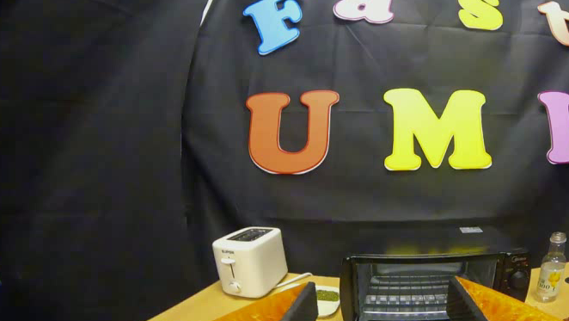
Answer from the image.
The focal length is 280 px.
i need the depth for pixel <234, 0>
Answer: ~0.950 meters.
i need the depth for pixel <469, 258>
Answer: ~0.321 meters.
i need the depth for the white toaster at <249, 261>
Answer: ~0.577 meters.
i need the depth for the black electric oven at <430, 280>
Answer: ~0.498 meters.
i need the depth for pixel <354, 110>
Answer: ~0.797 meters.
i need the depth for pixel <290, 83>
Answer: ~0.873 meters.
